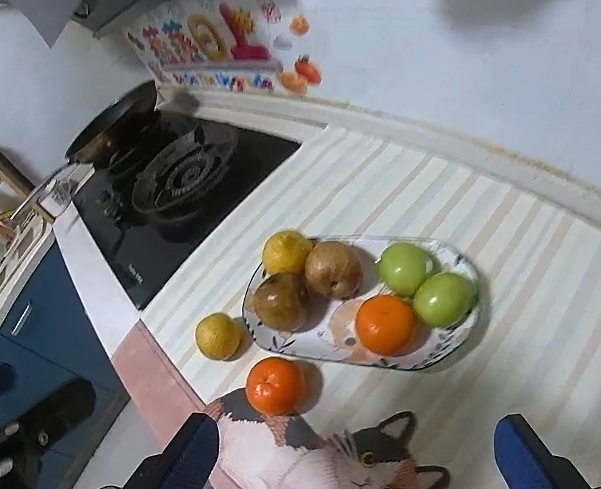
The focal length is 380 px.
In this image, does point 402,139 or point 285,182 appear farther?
point 285,182

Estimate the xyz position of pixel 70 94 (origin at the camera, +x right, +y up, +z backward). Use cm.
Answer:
(-75.8, 52.1, -99.5)

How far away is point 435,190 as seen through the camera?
496 millimetres

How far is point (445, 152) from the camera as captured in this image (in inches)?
20.28

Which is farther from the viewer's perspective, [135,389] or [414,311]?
[135,389]

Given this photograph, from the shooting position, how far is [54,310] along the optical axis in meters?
1.107

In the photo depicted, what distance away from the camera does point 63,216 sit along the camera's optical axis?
1.011 m

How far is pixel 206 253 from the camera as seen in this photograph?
59.6 cm

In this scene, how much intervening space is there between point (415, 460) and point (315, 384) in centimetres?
13.8

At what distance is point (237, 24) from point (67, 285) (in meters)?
0.991

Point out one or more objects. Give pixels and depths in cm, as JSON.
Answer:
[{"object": "yellow fruit", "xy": [218, 335], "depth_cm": 42.9}, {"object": "striped mat", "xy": [571, 327], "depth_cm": 31.6}]

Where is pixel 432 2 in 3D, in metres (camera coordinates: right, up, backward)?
(0.132, 0.285, -0.346)

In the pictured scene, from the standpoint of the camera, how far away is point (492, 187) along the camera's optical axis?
465 mm

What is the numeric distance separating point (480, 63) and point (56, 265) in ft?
4.136

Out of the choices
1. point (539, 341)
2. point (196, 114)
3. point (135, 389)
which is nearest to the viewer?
point (539, 341)

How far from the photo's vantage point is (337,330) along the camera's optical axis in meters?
0.416

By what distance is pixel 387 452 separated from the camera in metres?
0.319

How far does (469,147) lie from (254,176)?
365 millimetres
